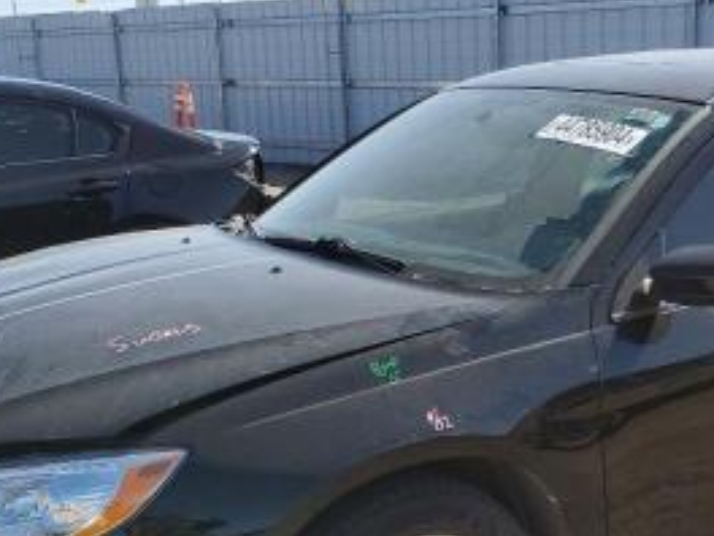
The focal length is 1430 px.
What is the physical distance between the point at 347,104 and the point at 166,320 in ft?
50.4

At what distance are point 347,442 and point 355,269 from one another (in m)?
0.85

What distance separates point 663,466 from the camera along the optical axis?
11.5 feet

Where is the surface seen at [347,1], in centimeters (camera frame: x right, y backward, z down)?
(-10, -1856, -334)

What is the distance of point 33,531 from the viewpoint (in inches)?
115

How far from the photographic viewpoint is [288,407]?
10.0 ft

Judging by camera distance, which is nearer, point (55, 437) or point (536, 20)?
point (55, 437)

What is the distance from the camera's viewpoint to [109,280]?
3931 mm

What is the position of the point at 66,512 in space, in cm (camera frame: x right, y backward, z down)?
(-59, -292, 50)

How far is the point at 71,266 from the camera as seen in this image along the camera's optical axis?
422cm

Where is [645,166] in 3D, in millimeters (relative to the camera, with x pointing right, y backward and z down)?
(738, -3665, -260)

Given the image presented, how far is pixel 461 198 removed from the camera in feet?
13.2

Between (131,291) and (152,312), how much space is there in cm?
25

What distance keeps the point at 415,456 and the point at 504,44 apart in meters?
14.0

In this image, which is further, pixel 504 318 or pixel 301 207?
pixel 301 207

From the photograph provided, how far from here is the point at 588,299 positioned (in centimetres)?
344

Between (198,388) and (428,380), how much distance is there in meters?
0.51

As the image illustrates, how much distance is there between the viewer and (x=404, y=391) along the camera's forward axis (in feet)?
10.4

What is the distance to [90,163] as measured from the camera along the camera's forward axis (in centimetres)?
755

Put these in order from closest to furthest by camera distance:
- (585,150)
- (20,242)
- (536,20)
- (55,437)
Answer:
(55,437) → (585,150) → (20,242) → (536,20)

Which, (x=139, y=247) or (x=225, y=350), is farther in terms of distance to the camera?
(x=139, y=247)

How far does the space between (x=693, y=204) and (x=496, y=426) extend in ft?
2.86

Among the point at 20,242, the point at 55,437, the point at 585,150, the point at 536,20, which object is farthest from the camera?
the point at 536,20
